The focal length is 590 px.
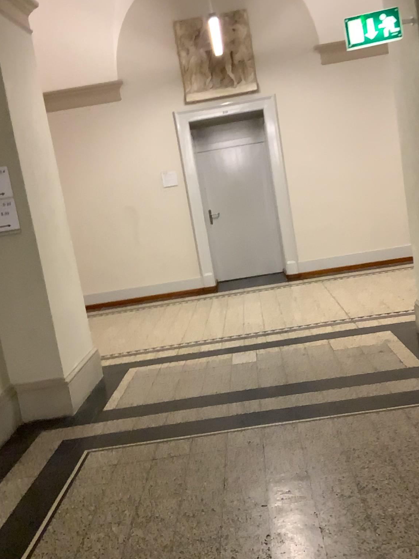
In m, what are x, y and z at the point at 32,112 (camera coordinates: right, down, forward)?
(-1.26, -1.19, 4.18)

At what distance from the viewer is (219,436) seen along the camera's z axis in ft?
10.8

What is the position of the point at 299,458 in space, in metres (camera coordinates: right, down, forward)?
(0.44, 0.88, 2.89)

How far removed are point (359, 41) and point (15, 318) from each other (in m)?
3.01

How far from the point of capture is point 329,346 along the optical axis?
14.9 ft

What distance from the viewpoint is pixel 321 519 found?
2.37 meters

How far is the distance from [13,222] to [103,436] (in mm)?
1545

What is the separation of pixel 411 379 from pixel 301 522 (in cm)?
159

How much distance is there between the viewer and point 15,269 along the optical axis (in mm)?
3998

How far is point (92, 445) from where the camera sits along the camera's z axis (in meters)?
3.44

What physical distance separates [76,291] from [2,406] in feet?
3.60

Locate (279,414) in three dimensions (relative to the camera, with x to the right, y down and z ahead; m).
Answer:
(0.41, 0.80, 3.46)

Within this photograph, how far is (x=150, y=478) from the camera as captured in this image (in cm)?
294

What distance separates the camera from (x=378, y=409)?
10.8ft

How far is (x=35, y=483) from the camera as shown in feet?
10.1

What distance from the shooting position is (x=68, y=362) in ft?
14.2

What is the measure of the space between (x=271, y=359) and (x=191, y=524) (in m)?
2.09
